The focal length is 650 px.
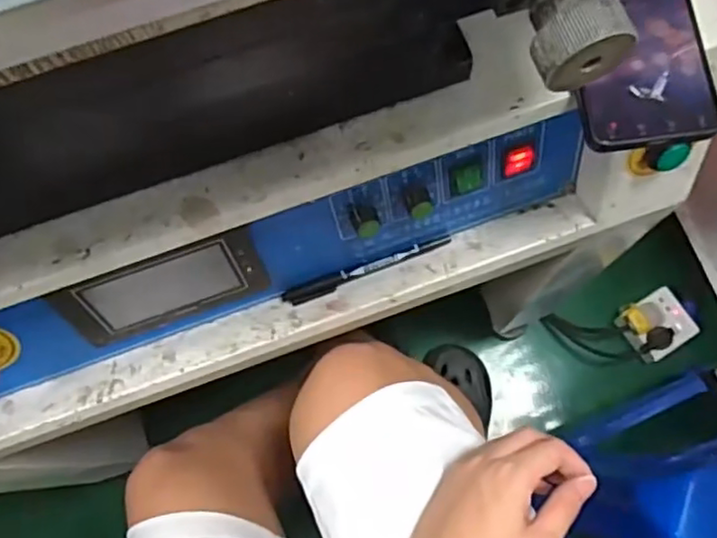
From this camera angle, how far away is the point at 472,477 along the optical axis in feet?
1.38

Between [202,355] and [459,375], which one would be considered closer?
[202,355]

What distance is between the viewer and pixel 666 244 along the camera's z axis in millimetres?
1020

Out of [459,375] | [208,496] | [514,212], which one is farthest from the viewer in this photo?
[459,375]

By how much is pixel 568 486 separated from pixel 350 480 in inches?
5.87

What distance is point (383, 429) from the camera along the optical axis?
0.47 m

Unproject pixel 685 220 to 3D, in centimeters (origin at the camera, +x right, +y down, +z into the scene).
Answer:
(50.5, -7.5, 100.1)

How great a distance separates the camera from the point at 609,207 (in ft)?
1.64

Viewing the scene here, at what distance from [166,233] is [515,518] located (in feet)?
0.89

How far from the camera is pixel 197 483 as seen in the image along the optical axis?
1.929 ft

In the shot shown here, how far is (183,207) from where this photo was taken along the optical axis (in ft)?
1.24

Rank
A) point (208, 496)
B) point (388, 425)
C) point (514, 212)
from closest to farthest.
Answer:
1. point (388, 425)
2. point (514, 212)
3. point (208, 496)

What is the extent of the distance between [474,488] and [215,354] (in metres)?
0.21

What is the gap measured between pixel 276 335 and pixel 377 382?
0.09 meters

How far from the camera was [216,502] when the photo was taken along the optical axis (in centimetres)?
58.9

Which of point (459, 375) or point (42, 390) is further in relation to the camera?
point (459, 375)

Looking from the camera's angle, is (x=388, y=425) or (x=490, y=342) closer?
(x=388, y=425)

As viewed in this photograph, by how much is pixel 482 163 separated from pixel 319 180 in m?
0.14

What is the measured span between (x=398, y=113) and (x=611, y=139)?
123 millimetres

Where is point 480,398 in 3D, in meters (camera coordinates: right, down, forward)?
(0.182, 0.193, 0.971)

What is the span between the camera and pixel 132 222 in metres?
0.38

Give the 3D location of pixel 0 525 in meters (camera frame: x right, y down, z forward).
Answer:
(-0.526, 0.377, 0.969)

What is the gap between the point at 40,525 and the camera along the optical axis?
98.5 cm
